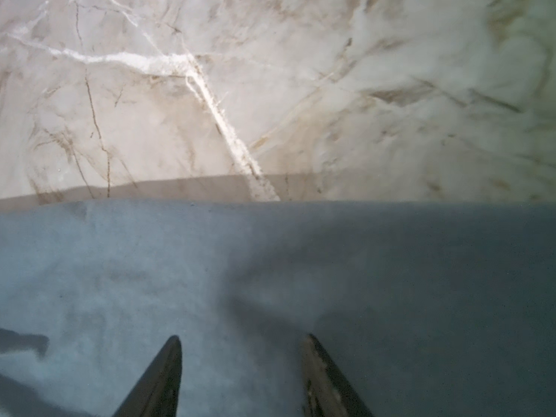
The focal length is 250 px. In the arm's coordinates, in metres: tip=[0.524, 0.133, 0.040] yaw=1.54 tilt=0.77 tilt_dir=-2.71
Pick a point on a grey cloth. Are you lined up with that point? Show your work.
Grey cloth: at (450, 303)
Spot straight below the gripper: (251, 339)
Offset right in the image ≈ 0.071 m
Offset up in the image ≈ 0.017 m
Image right, in the arm's axes = (cos(yaw), sin(yaw)) = (cos(1.54), sin(1.54)) = (0.031, 1.000)
Image up, in the arm's axes = (-sin(yaw), cos(yaw)) = (-1.000, 0.031)
Move = offset right × image right + offset up × image up = 0.071 × (0.031, 1.000) + 0.017 × (-1.000, 0.031) = (-0.015, 0.072) m
Target = tip + move = (0.524, 0.133) + (-0.015, 0.072) = (0.509, 0.205) m
Distance to move = √((-0.015)² + 0.072²) = 0.074 m
Lined up (within 0.02 m)? 0.074 ≥ 0.02, so no
